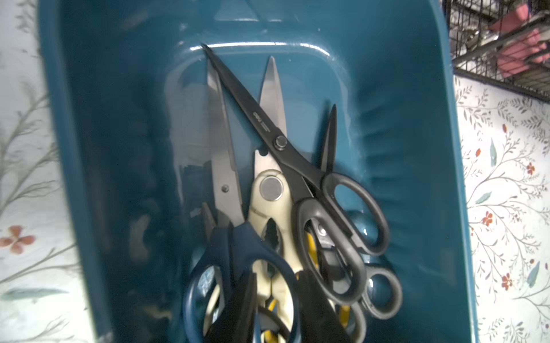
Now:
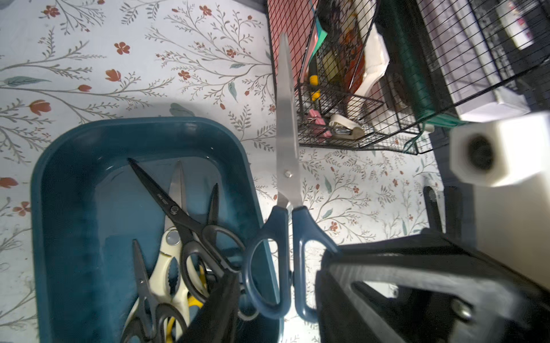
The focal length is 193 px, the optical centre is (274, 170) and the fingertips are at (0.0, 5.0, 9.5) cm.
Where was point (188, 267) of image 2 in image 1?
[304, 240]
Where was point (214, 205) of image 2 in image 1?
[331, 141]
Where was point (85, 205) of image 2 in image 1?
[152, 111]
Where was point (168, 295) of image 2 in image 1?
[266, 279]
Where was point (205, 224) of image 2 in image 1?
[324, 172]
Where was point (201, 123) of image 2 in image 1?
out of view
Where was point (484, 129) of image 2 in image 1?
out of view
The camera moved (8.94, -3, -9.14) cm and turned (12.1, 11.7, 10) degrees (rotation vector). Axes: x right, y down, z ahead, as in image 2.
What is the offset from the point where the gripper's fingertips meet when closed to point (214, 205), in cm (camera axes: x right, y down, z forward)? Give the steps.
In image 1: (331, 141)
Lens distortion: small
Without the rotation = (331, 141) rotated by (-12.1, -11.7, -10) degrees = (288, 177)
Disparity in x = 288 − 214 = 74 px
Pixels from centre = 288 − 274 = 14 px
Depth = (focal length × move right − pixels from centre × move ahead) / disparity = (193 × 8.94 − 14 × (-9.14)) / 74 = (1725.42 − (-127.96)) / 74 = 1853.38 / 74 = 25.0 cm
Right of the camera ≈ -7.8 cm
Down from the camera ≈ 4.3 cm
Offset = (right, down, depth) − fingertips = (-7.8, 4.3, 25.0) − (0.0, 5.0, 9.5) = (-7.8, -0.7, 15.5) cm
Between the fingers? no
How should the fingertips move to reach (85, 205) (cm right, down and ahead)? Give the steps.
In image 1: (152, 111)
Lens distortion: small, but non-square pixels can throw off triangulation
Estimated depth ≈ 18.5 cm
Right of the camera ≈ -18.2 cm
Down from the camera ≈ 3.1 cm
Offset = (right, down, depth) − fingertips = (-18.2, 3.1, 18.5) − (0.0, 5.0, 9.5) = (-18.2, -1.9, 9.0) cm
Between the fingers? no
